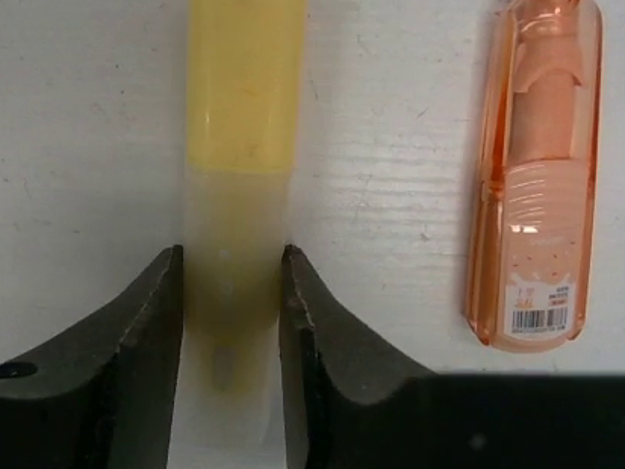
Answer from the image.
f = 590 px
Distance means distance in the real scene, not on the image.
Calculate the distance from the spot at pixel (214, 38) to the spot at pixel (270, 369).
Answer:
It's about 3.3 inches.
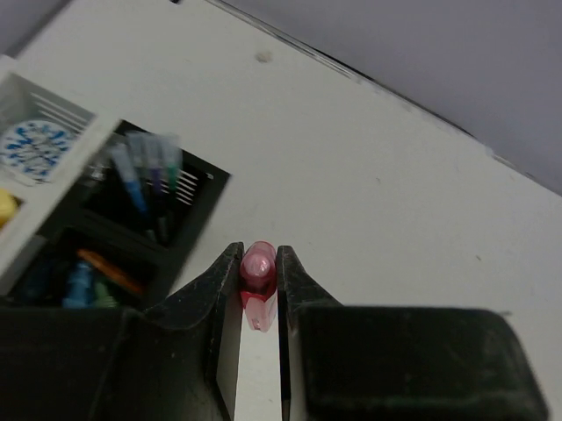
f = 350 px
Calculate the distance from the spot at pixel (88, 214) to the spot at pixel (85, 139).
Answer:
It's about 2.6 inches.
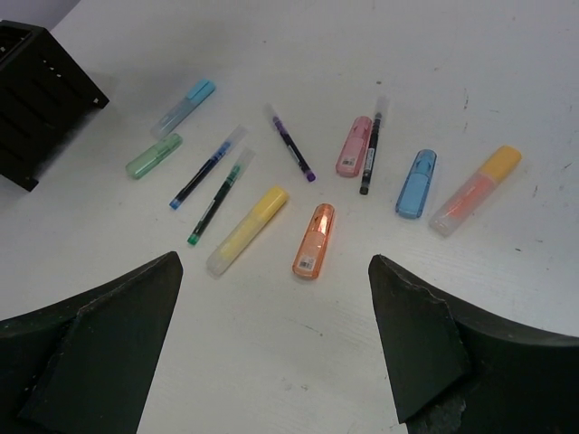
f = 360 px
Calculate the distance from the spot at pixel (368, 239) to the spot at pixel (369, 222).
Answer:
It's about 0.7 inches.
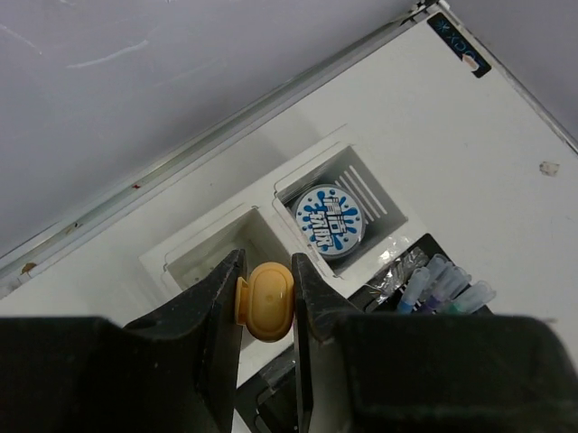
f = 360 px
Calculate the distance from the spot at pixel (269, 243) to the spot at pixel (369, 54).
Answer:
It's about 13.0 inches.
